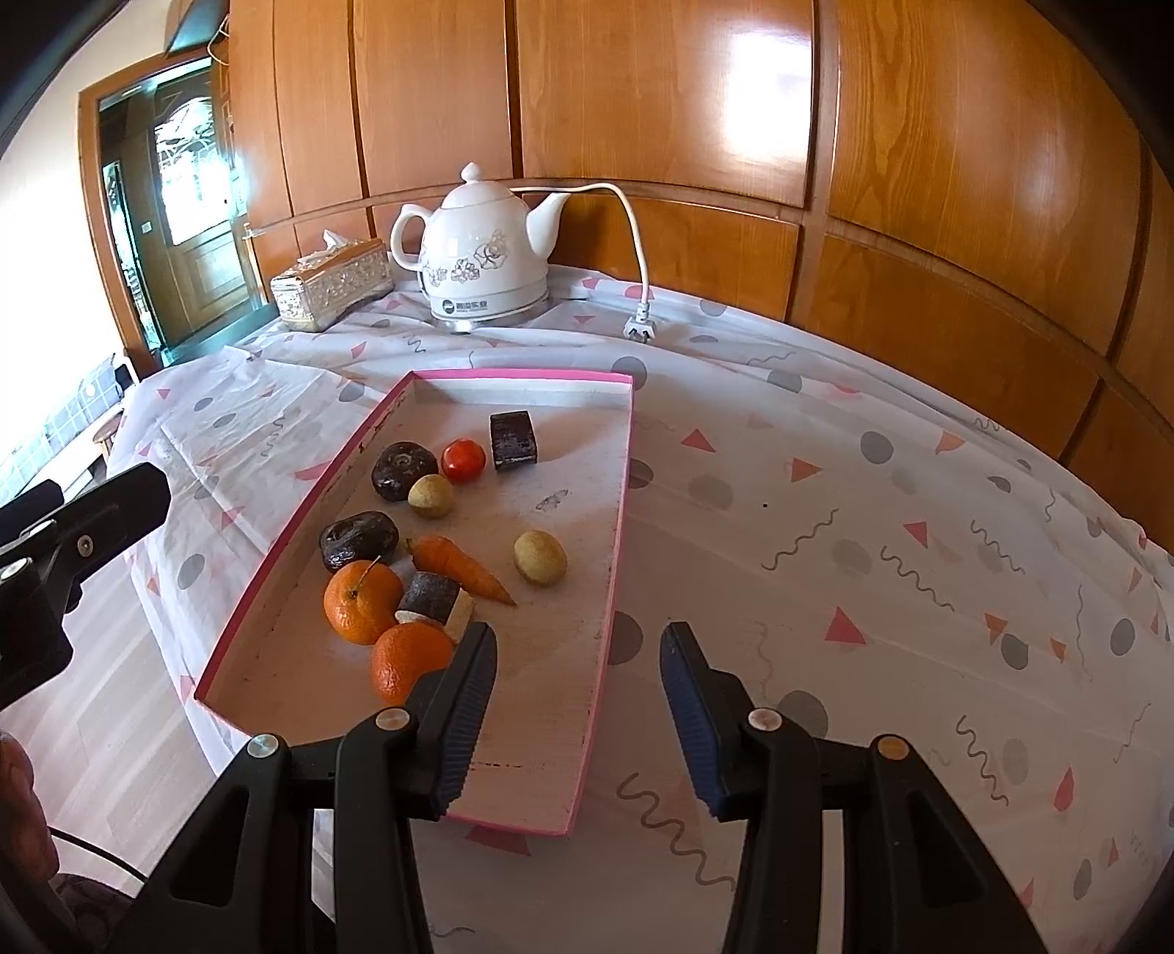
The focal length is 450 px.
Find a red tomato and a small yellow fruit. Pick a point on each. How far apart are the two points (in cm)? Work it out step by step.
Red tomato: at (462, 461), depth ≈ 27.4 cm
Small yellow fruit: at (540, 558), depth ≈ 21.9 cm
Offset across the image ≈ 7.5 cm
Depth offset = 27.4 - 21.9 = 5.5 cm
Straight-line distance = √(offset across the image² + depth offset²) = √(7.5² + 5.5²) = 9.3 cm
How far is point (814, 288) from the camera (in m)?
0.393
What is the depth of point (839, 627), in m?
0.215
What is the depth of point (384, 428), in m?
0.320
